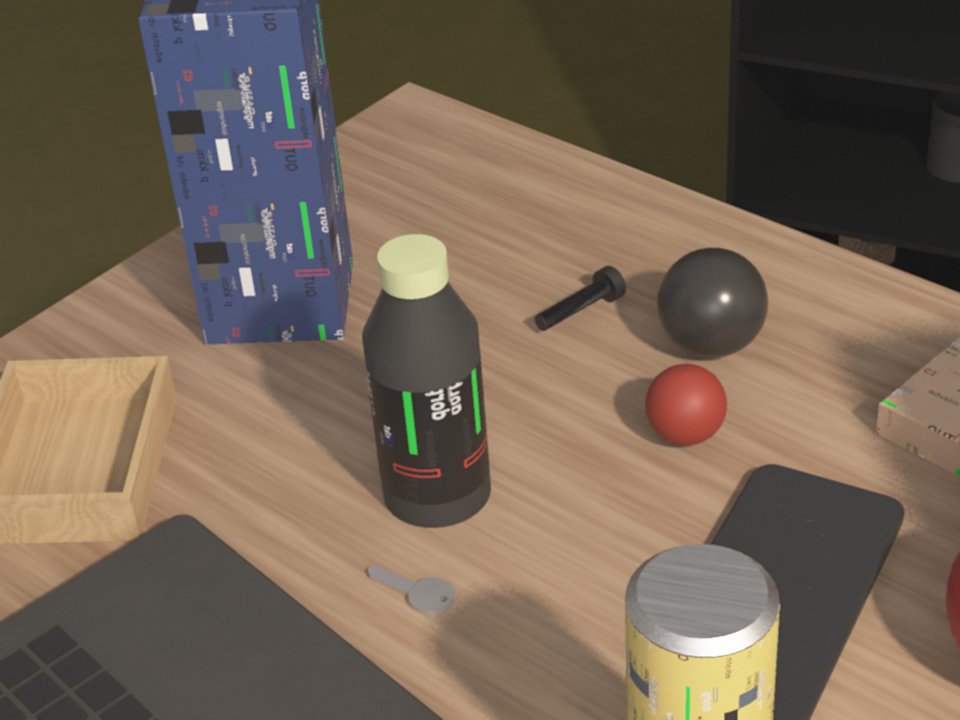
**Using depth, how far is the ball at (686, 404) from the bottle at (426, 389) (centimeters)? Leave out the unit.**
14

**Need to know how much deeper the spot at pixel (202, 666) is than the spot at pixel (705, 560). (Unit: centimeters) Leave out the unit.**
14

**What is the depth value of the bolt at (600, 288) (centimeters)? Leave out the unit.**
96

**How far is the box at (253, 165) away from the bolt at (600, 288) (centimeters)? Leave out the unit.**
20

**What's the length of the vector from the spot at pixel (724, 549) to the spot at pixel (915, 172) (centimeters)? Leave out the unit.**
155

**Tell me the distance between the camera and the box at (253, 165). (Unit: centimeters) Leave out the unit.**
89

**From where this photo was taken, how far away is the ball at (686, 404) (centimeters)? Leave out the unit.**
85

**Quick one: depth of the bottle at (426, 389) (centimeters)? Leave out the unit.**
79

